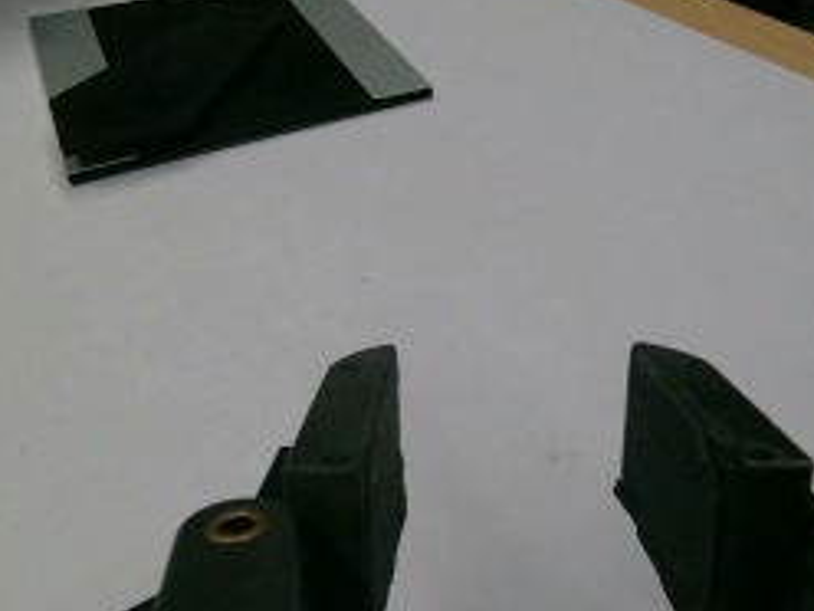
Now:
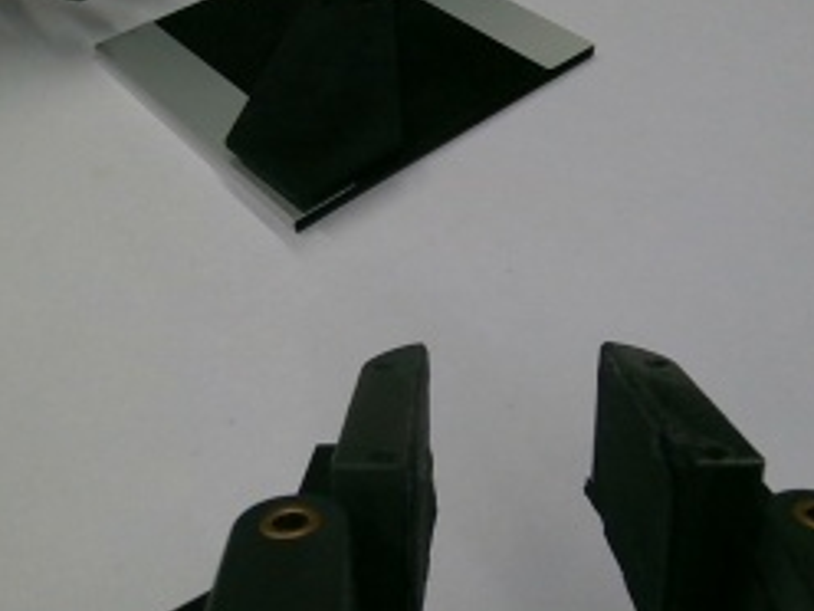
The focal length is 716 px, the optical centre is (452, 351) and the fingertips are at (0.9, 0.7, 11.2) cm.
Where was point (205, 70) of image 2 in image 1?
[101, 55]
